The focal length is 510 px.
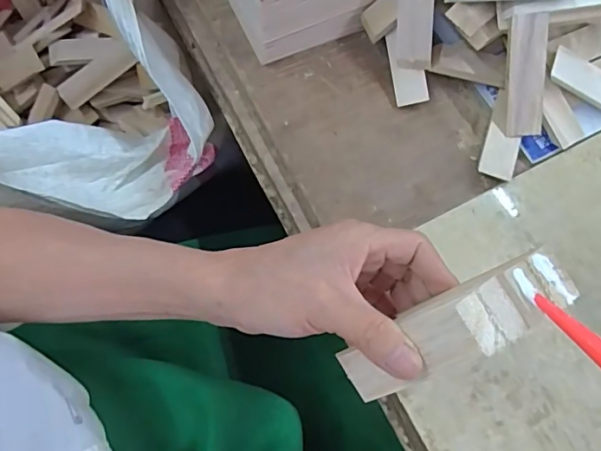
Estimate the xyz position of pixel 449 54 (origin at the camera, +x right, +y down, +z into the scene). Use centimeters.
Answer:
(13.4, -15.4, 44.7)

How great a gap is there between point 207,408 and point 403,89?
31.4cm

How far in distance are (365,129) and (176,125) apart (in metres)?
0.176

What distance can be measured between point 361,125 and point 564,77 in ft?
0.584

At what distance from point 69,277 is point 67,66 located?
40.8 centimetres

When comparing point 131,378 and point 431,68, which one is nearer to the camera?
point 131,378

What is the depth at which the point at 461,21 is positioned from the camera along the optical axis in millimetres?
416

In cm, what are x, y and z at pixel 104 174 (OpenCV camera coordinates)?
(-17.2, -4.5, 45.5)

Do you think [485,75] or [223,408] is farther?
[485,75]

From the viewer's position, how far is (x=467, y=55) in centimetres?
44.7

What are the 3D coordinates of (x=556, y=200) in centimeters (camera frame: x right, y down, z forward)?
(21.6, -2.1, 42.1)

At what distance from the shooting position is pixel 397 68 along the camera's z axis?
457mm

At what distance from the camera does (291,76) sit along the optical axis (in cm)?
47.8

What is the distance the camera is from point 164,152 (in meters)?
0.464

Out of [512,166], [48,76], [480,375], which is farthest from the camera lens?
[48,76]

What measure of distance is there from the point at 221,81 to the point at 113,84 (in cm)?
19.6

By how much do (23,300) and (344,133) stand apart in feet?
0.917

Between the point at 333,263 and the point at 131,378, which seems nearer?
the point at 333,263

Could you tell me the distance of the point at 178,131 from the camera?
0.475 meters

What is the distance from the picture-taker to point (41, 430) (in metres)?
0.294

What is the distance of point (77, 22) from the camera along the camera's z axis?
0.626 meters

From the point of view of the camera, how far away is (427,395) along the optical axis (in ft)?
1.229

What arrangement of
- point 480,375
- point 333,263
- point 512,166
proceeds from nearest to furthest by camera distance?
1. point 333,263
2. point 480,375
3. point 512,166
